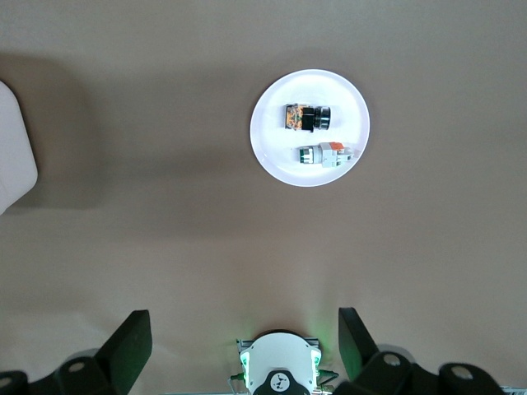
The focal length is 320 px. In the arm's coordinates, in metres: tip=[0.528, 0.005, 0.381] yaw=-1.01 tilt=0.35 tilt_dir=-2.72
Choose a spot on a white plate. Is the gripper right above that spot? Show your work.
White plate: at (317, 88)
Where the gripper would land: (267, 129)
Offset right in the image ≈ 0.075 m
Offset up in the image ≈ 0.063 m
Image right, in the arm's axes = (cos(yaw), sin(yaw)) = (cos(-1.01), sin(-1.01)) = (0.532, -0.847)
Image up, in the arm's axes = (-sin(yaw), cos(yaw)) = (0.847, 0.532)
Move = offset right × image right + offset up × image up = 0.075 × (0.532, -0.847) + 0.063 × (0.847, 0.532) = (0.093, -0.030) m
Target = tip + move = (0.528, 0.005) + (0.093, -0.030) = (0.621, -0.025) m
Length of the move = √(0.093² + (-0.030)²) = 0.098 m
Lined up (within 0.02 m)? 0.098 ≥ 0.02, so no
